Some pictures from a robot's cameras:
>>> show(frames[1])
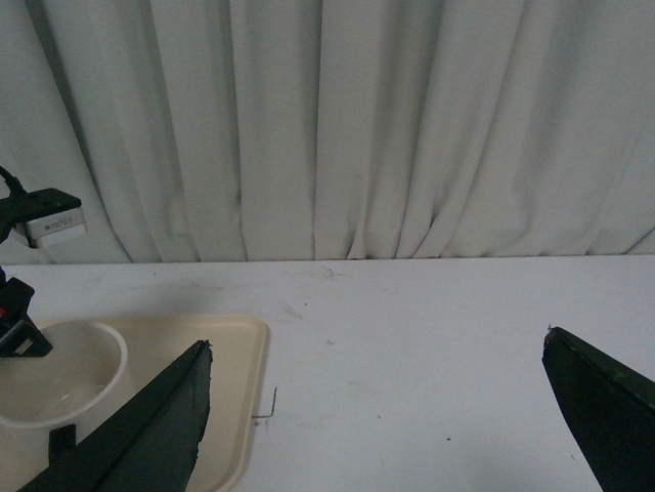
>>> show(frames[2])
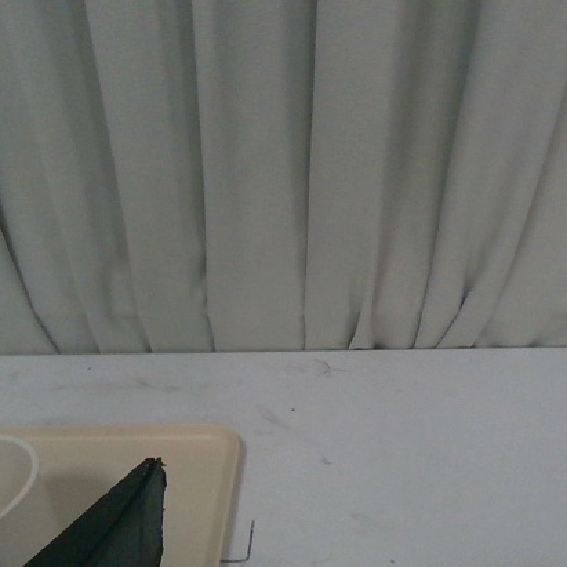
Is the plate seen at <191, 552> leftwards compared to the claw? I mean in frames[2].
yes
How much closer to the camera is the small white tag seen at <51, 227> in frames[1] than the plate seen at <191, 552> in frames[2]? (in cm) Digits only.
8.8
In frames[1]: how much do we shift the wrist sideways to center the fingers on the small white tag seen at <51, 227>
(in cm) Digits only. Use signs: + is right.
-22.1
